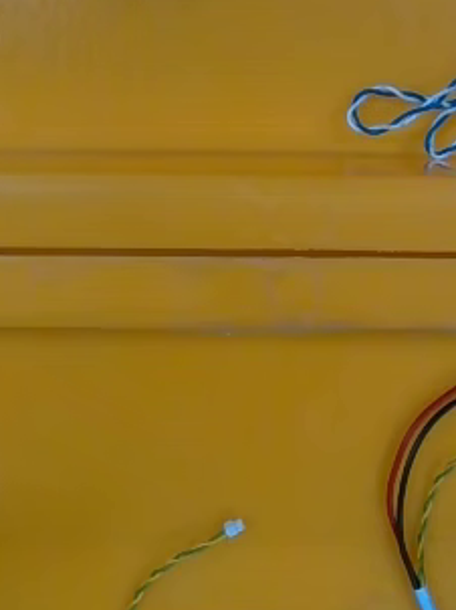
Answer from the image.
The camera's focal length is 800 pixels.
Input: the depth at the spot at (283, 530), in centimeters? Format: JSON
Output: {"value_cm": 24.3}
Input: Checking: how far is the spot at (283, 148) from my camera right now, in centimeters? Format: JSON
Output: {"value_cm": 22.3}
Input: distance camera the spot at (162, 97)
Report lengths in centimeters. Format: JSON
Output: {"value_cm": 22.1}
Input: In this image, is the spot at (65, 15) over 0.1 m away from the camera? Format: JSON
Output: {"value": true}
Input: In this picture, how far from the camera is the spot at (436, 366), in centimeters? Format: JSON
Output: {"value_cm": 23.4}
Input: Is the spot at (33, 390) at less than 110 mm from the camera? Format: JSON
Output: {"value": false}
